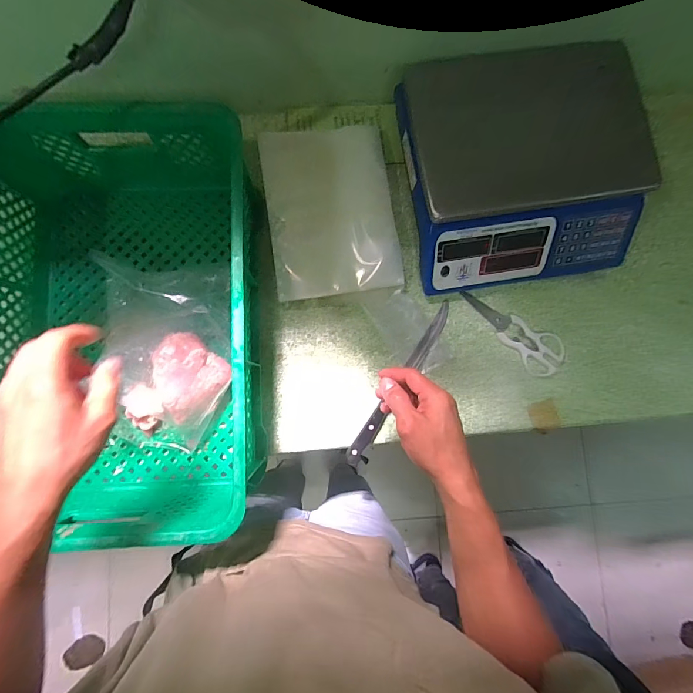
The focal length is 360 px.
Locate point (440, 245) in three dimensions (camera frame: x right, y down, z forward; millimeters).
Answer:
(137, -146, 519)

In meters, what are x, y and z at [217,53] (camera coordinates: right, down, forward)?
(-0.199, -0.452, 0.550)

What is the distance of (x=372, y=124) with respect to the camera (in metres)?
0.625

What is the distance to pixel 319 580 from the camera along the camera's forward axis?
36.8 centimetres

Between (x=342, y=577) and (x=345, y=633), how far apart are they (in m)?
0.097

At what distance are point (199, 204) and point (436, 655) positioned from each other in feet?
2.129

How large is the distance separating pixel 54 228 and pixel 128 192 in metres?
0.126

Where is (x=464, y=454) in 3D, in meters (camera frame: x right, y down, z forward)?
(0.120, 0.110, 0.363)

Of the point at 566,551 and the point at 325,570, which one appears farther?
the point at 566,551

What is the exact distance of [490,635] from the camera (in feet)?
1.092

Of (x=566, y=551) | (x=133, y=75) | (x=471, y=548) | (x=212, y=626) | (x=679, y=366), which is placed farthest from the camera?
(x=566, y=551)

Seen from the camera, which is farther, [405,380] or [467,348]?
[467,348]

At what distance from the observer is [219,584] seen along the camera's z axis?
38.7 centimetres

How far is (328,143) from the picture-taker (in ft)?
1.856

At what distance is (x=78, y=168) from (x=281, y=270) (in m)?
0.326

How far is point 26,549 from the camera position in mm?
253

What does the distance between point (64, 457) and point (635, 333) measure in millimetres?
773

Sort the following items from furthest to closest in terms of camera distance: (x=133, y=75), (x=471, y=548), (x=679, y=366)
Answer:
(x=679, y=366), (x=133, y=75), (x=471, y=548)

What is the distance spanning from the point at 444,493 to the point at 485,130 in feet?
1.767

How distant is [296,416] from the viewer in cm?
56.6

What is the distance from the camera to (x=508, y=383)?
0.583 m

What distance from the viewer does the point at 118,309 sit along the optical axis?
0.542 m

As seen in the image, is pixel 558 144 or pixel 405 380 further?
pixel 558 144
